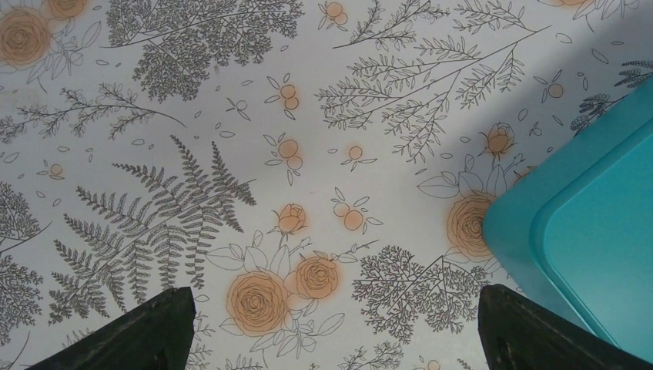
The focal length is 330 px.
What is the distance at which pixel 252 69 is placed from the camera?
0.215 meters

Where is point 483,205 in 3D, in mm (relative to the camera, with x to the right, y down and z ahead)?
(97, 13, 206)

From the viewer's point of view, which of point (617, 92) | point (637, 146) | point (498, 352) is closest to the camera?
point (498, 352)

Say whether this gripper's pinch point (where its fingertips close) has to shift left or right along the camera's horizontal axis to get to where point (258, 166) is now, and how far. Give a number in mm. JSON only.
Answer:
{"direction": "left", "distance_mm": 46}

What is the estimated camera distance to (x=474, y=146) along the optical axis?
0.682 ft

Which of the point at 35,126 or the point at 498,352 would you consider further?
the point at 35,126

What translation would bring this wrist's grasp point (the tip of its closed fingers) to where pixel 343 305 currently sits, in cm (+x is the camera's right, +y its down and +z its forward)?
(0.8, 4.1, 11.3)

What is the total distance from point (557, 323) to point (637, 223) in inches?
4.98

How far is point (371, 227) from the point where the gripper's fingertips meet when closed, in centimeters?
11.7

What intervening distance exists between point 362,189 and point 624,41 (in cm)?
18.8

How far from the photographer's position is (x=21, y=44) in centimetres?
22.2

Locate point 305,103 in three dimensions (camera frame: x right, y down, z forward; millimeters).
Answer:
(-14, -51, 213)

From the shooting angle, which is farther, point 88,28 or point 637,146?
point 88,28

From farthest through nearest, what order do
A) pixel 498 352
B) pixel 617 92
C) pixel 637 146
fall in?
pixel 617 92 > pixel 637 146 > pixel 498 352

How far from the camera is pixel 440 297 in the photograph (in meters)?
0.205

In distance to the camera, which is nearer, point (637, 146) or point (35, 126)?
point (637, 146)

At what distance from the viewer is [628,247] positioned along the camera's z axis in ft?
0.492

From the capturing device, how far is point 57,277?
0.707ft

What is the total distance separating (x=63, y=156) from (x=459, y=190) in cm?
25.8

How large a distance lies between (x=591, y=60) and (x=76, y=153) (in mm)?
336

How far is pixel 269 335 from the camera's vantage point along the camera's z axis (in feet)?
0.685

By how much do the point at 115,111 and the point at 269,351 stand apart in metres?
0.185

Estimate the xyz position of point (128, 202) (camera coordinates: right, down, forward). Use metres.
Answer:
(-0.129, 0.012, 0.215)

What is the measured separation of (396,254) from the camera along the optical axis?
207 mm

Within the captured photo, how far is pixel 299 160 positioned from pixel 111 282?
0.477ft

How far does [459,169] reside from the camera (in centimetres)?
20.8

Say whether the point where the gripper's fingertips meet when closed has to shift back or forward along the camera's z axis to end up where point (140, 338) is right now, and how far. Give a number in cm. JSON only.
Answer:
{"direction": "back", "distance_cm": 2.5}
